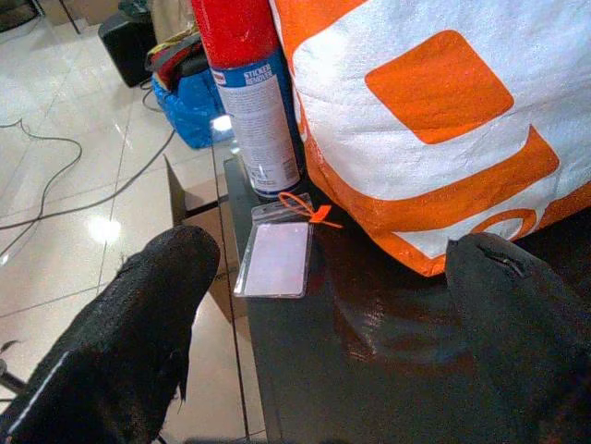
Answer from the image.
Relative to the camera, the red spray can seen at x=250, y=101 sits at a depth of 13.1 inches.
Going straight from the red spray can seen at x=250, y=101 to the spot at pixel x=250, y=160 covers 2.8 inches.
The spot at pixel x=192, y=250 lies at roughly 3.5 inches from the camera.
